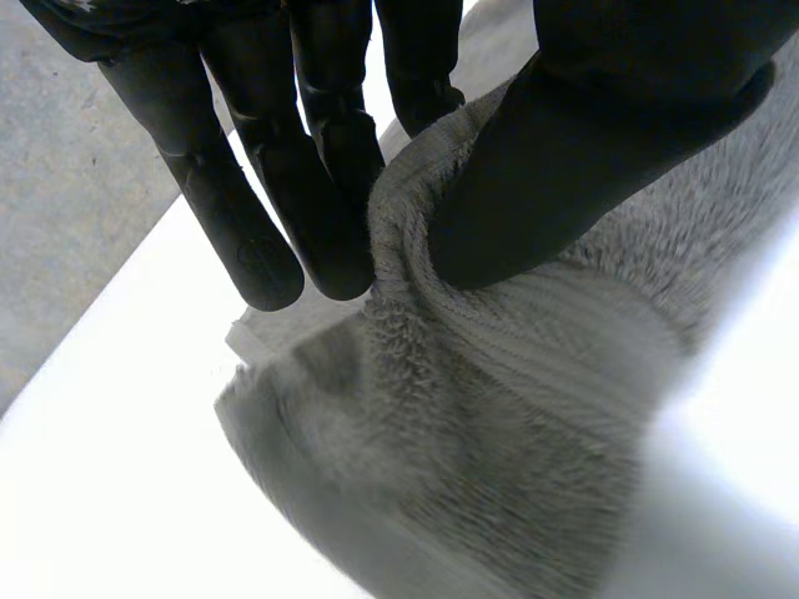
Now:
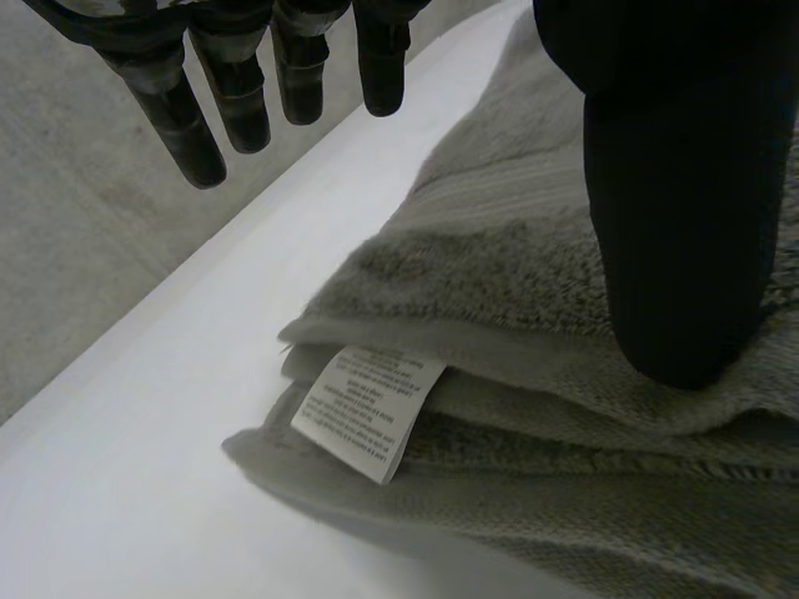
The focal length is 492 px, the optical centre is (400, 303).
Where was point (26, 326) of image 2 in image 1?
[153, 144]
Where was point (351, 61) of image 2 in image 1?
out of view
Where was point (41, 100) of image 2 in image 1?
out of view
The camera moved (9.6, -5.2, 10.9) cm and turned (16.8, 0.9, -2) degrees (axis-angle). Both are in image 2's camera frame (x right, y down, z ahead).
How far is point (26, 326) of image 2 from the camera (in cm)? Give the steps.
Same point in image 1: (153, 144)
Lens distortion: small
Without the rotation = (153, 144) rotated by (-16.8, -0.9, 2) degrees = (159, 285)
Disparity in x = 159 - 26 = 133 px
Pixels from centre = 159 - 400 = -241 px
Depth = (focal length * move right - pixels from centre * move ahead) / disparity = (492 * 9.6 - (-241) * 10.9) / 133 = (4723.2 - (-2626.9)) / 133 = 7350.1 / 133 = 55.3 cm
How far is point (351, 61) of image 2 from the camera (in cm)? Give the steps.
Same point in image 1: out of view, so can't triangulate
Depth ≈ 76.8 cm
